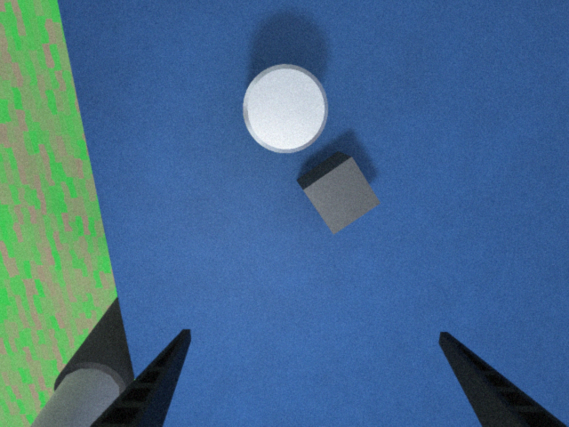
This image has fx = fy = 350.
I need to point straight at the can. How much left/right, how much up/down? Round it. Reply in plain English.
In its own frame, the gripper should go toward the can by 1 cm left and 7 cm up.
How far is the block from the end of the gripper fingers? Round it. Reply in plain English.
The block lies roughly 27 cm from the fingertips.
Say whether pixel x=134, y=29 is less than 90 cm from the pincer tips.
yes
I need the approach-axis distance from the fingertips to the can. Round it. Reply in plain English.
Ignoring sideways offset, the can is ahead of the fingertips along the gripper's pointing direction by 22 cm.
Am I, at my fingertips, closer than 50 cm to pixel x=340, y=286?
yes
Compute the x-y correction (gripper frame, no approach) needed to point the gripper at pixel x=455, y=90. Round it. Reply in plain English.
To face pixel x=455, y=90 head-on, the hand should translate 19 cm right and 9 cm up.
